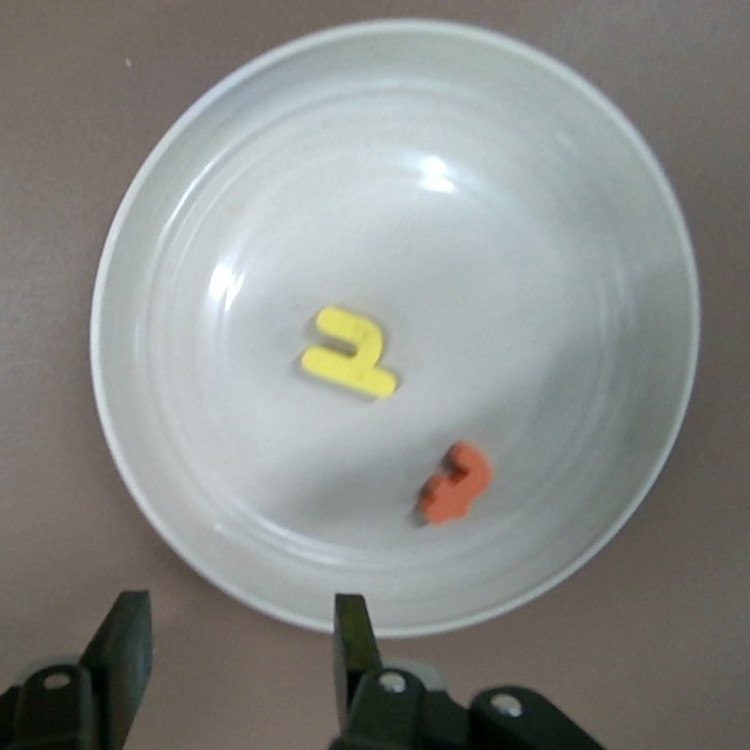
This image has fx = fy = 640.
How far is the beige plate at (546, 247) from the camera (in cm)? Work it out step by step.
Actual size ≈ 19.7 cm
Edge pixels: (91, 329), (699, 329)
Apparent size = 699 − 91 = 608 px
Distance = focal length × actual size ÷ apparent size = 640 × 19.7 ÷ 608 = 20.7 cm
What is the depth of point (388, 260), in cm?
22.2
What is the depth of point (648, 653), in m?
0.26
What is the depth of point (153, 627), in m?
0.24
